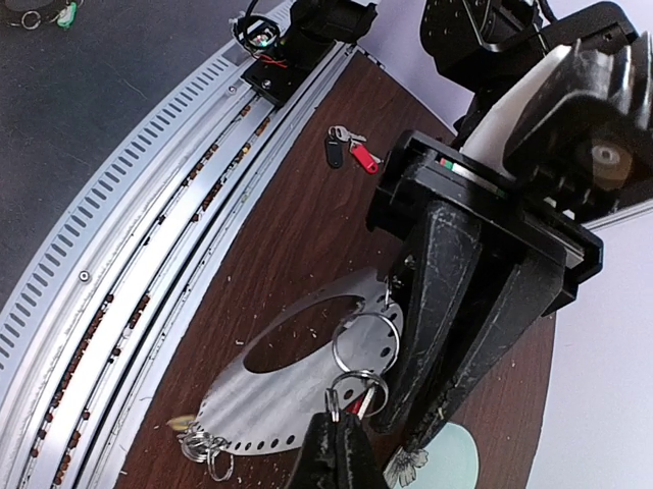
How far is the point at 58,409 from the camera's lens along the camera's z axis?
21.3 cm

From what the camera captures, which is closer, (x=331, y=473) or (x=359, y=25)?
(x=331, y=473)

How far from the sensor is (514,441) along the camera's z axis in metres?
0.504

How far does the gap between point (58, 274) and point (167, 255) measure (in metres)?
0.110

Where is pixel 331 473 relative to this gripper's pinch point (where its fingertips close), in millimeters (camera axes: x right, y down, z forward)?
(-2, -5, -29)

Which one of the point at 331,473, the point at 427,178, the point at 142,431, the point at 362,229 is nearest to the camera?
the point at 331,473

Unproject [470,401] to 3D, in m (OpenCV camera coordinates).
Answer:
(0.215, 0.247, 0.466)

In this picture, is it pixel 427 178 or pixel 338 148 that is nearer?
pixel 427 178

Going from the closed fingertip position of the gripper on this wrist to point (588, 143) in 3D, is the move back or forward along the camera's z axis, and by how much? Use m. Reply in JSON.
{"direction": "back", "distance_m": 0.030}

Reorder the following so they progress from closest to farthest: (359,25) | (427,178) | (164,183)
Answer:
1. (427,178)
2. (164,183)
3. (359,25)

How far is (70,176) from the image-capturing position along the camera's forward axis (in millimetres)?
268

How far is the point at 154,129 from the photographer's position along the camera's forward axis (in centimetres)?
32.6

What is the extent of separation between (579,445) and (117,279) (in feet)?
2.598

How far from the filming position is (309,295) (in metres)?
0.375

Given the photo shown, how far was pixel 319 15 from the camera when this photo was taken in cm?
33.8

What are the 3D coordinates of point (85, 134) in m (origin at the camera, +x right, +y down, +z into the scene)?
(-0.253, -0.110, 0.283)

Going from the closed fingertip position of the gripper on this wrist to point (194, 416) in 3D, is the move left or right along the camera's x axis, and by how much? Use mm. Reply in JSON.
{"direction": "left", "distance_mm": 129}

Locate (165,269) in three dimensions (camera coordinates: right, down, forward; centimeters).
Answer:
(-15.6, 2.6, 30.3)

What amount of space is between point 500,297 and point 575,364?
2.342 ft

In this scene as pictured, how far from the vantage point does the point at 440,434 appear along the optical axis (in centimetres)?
40.3

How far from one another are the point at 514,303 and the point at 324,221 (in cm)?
31.8

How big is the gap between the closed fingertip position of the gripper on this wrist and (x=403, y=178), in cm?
8.4

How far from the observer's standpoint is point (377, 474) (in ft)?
0.202

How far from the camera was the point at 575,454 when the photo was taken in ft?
1.524

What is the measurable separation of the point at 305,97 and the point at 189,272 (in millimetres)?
287

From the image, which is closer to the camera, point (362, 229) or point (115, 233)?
point (115, 233)

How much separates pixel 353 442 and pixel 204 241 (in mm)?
293
